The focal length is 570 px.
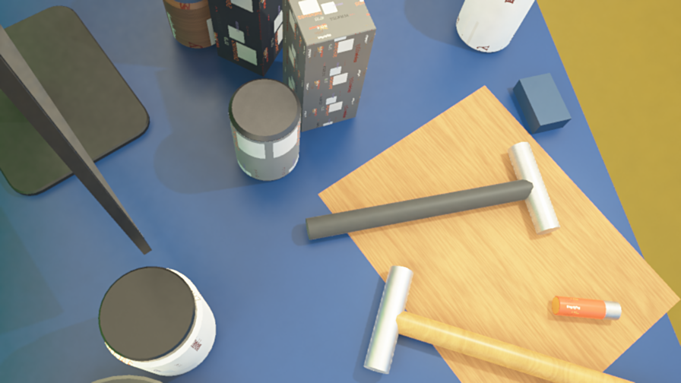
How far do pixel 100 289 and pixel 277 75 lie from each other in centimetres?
32.9

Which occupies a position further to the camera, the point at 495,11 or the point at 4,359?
the point at 495,11

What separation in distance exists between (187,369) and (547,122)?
506 mm

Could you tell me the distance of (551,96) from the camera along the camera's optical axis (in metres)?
0.718

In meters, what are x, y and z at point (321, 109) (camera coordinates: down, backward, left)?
(-0.096, -0.657, 0.022)

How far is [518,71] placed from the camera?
75.7 centimetres

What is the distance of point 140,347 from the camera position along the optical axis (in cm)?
46.4

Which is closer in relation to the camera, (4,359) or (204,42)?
(4,359)

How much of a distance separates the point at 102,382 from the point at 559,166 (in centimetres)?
56.8

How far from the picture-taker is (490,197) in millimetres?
657

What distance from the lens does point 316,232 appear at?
0.624 m

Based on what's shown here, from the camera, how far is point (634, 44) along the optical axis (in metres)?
1.750

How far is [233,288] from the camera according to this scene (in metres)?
0.616

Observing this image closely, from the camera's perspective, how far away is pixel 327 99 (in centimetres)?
64.2

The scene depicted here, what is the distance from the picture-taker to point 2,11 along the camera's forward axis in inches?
28.29

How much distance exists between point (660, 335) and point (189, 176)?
56.6 centimetres

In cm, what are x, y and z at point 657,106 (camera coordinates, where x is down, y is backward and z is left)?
(-25.2, -167.2, -93.7)

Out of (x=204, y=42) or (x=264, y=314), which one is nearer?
(x=264, y=314)

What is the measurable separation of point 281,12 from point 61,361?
44.9cm

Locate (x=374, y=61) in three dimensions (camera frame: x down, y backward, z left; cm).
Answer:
(-17.0, -74.1, -4.4)

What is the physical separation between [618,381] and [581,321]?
0.071 metres
